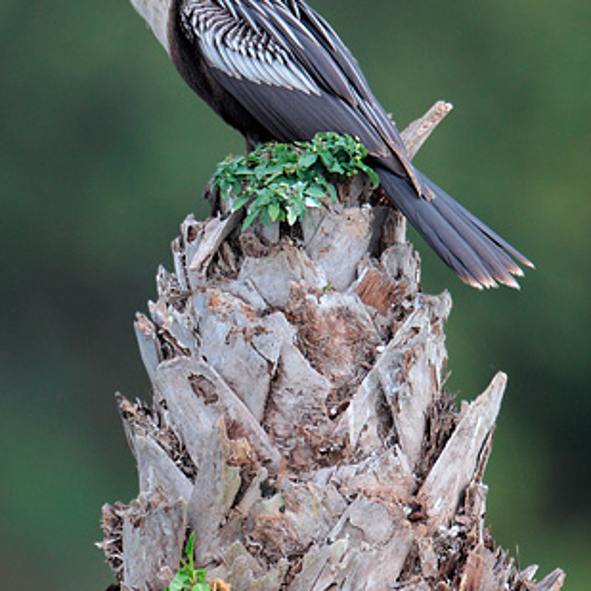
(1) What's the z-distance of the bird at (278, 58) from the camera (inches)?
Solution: The bird at (278, 58) sits about 102.9 inches away.
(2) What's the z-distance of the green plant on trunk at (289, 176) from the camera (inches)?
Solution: The green plant on trunk at (289, 176) sits about 92.7 inches away.
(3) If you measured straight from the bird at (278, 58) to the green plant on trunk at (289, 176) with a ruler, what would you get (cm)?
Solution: Best guess: 29.2 centimeters.
